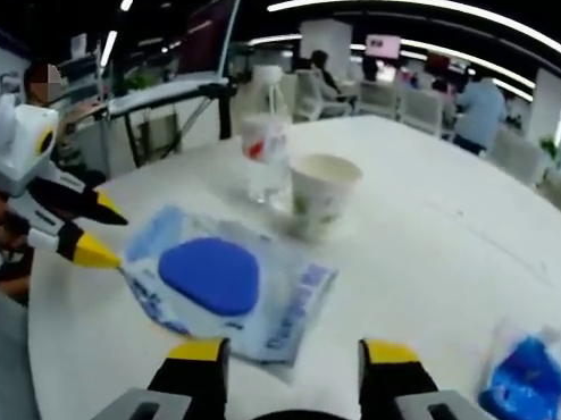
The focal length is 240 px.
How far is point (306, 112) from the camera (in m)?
2.25
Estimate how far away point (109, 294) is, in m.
0.19
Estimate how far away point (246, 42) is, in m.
3.99
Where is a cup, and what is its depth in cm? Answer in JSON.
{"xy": [327, 187], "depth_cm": 21.3}
